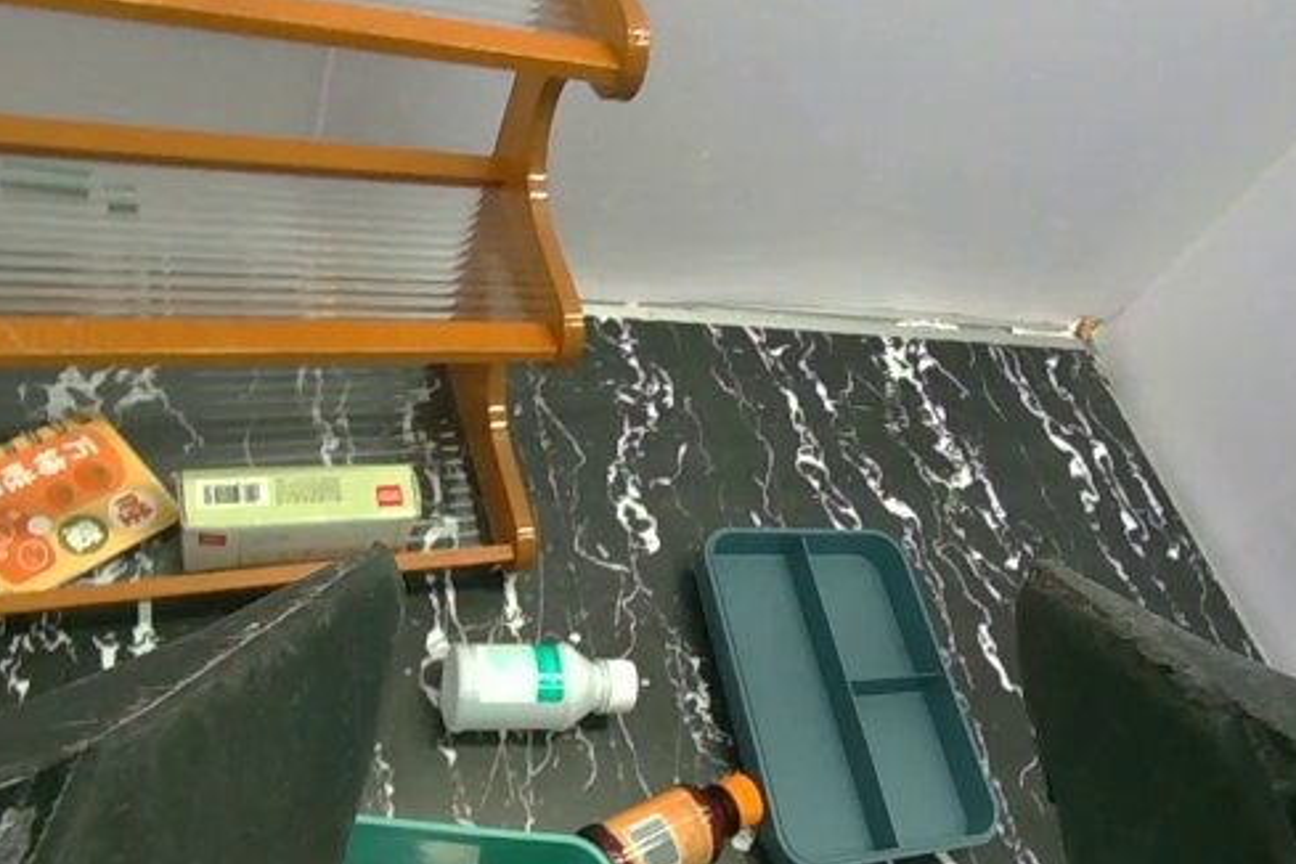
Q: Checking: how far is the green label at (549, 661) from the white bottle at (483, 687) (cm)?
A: 3.8
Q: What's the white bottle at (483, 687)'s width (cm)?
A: 4.2
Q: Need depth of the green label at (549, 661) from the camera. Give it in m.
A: 0.544
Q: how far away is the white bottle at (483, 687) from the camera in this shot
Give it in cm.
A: 52.4
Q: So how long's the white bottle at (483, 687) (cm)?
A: 11.4
